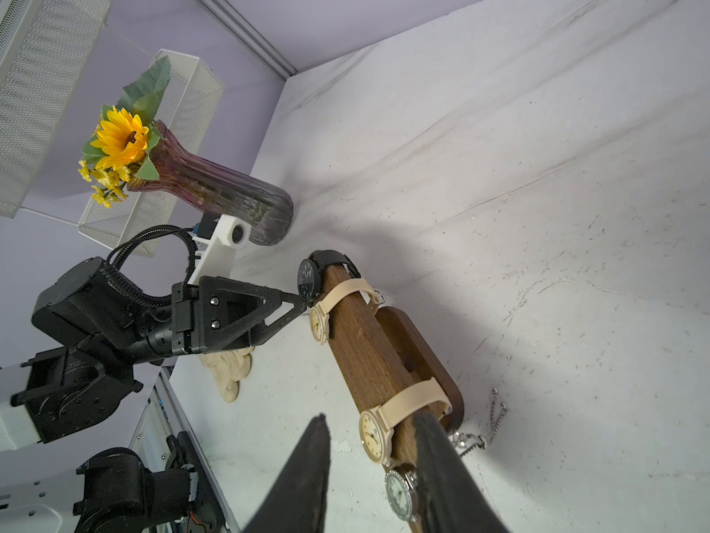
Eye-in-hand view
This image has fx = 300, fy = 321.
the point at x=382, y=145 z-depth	0.422 m
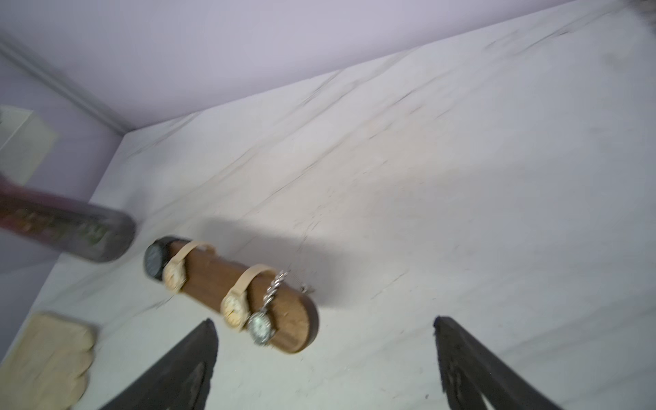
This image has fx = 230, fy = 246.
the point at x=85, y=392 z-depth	0.355 m
